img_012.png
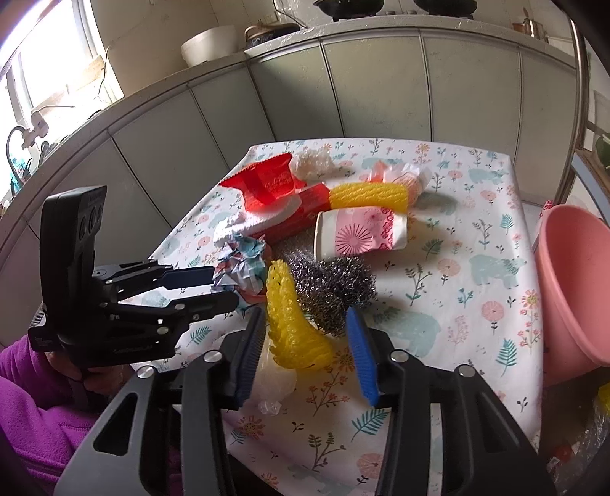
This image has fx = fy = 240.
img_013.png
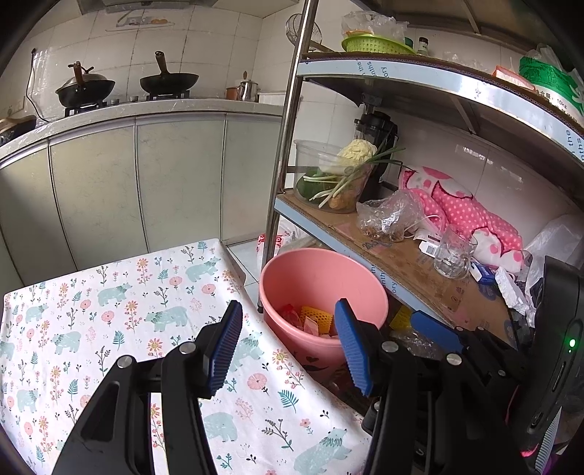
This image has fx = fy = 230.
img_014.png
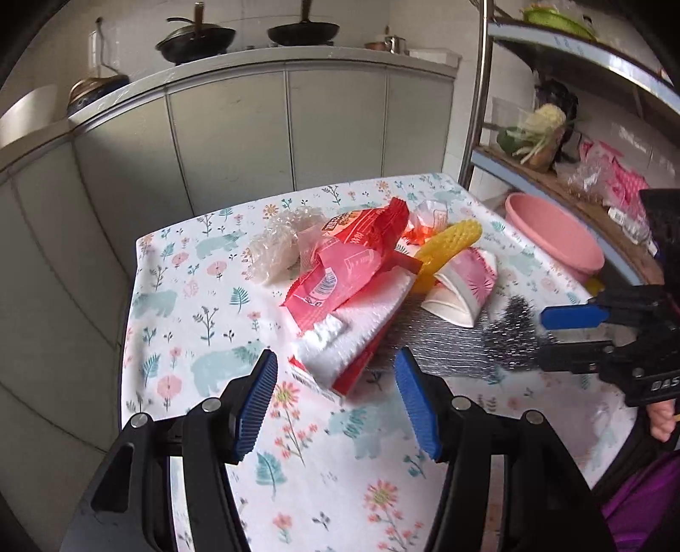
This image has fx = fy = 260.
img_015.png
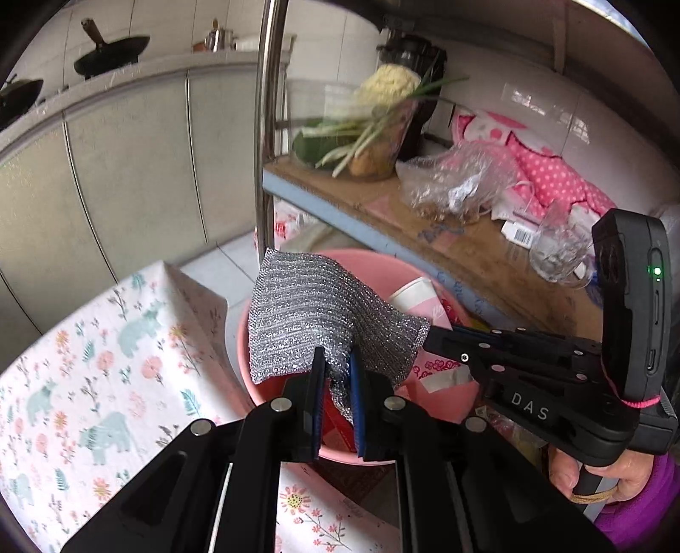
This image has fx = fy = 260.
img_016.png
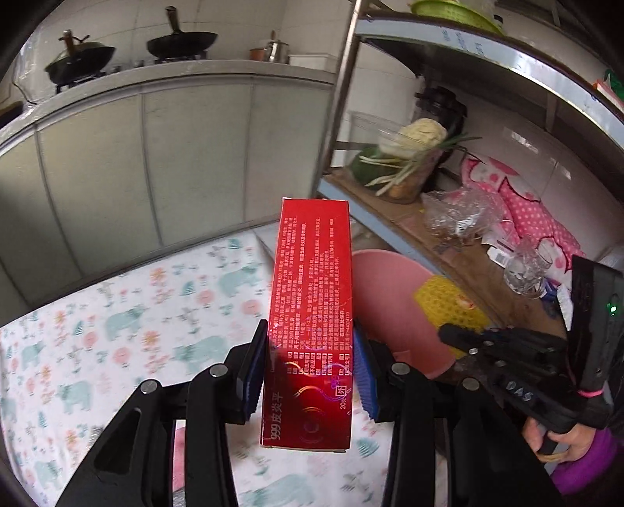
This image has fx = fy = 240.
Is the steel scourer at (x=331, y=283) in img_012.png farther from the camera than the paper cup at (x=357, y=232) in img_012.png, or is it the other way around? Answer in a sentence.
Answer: The paper cup sits farther back.
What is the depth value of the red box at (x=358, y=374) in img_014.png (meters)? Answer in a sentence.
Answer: That's 0.147m.
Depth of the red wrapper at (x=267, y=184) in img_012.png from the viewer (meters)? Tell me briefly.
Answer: Roughly 0.224m from the viewpoint.
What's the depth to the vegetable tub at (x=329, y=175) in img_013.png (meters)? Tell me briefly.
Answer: Maybe 0.526m.
